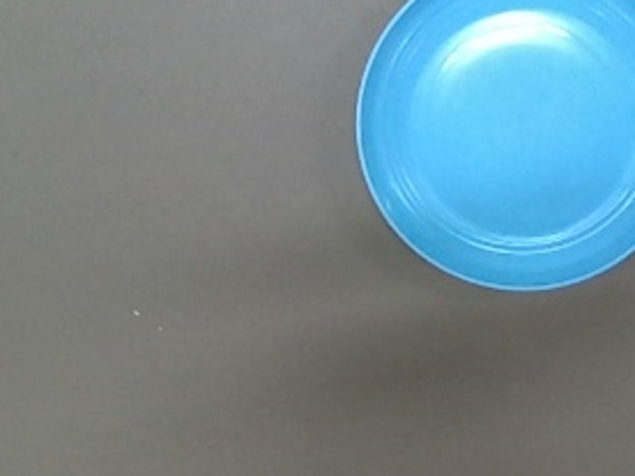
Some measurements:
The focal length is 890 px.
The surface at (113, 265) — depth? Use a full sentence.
Along the camera's viewing axis, the surface at (113, 265) is 58.9 cm out.
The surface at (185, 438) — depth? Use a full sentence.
Along the camera's viewing axis, the surface at (185, 438) is 60.8 cm out.
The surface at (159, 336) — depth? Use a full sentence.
Along the camera's viewing axis, the surface at (159, 336) is 59.5 cm out.
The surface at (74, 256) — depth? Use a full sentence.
Along the camera's viewing axis, the surface at (74, 256) is 59.1 cm out.
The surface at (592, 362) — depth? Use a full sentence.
Along the camera's viewing axis, the surface at (592, 362) is 55.5 cm out.
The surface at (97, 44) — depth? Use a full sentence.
Along the camera's viewing axis, the surface at (97, 44) is 55.9 cm out.
